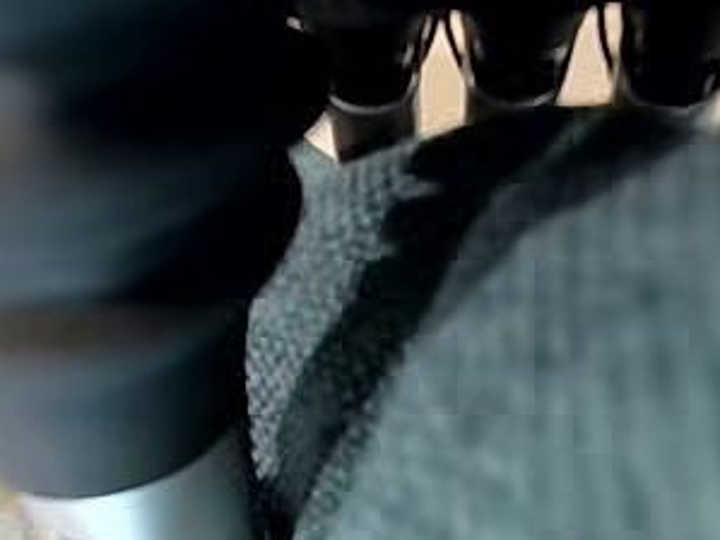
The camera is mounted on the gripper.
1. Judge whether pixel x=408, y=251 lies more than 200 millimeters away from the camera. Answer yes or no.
no
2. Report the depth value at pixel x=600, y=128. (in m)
~0.087 meters
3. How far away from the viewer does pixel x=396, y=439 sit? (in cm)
~8.3 centimeters
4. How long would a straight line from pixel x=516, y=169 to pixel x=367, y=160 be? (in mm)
~25 millimeters
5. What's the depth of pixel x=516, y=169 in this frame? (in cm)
~9.4 centimeters
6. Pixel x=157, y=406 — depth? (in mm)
~66 millimeters
